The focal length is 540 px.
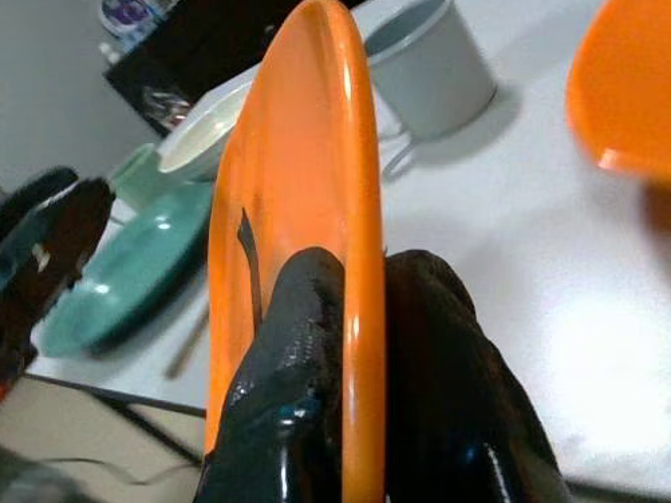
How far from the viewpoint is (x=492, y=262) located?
28.6cm

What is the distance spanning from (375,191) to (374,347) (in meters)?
0.020

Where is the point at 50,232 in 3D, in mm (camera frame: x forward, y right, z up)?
(217, -117, 8)

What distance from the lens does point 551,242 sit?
27.2cm

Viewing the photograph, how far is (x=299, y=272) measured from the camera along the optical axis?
8.0 cm

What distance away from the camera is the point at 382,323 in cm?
6.4

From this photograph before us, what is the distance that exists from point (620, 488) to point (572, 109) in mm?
158

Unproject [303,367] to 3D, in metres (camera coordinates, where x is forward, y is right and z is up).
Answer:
(0.063, -0.004, -0.013)

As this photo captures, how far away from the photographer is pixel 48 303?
231 millimetres

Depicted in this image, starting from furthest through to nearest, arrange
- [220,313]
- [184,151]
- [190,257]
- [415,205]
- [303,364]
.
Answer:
[184,151], [190,257], [415,205], [220,313], [303,364]

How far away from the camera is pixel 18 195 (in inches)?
9.39

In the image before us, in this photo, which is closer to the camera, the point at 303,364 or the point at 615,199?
the point at 303,364

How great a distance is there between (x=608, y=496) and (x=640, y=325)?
0.219 ft

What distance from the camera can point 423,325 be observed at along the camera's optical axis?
0.068 metres

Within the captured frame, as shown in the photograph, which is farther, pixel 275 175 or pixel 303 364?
pixel 275 175

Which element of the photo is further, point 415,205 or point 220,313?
point 415,205

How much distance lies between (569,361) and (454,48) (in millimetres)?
242

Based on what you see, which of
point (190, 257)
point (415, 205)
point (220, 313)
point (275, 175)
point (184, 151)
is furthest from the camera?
point (184, 151)

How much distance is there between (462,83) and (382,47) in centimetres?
7.7

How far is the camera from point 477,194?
335 millimetres

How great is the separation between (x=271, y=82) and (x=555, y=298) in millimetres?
163

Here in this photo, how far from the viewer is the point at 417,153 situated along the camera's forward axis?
16.27 inches

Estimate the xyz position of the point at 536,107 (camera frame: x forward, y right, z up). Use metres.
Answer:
(0.360, 0.132, 0.095)
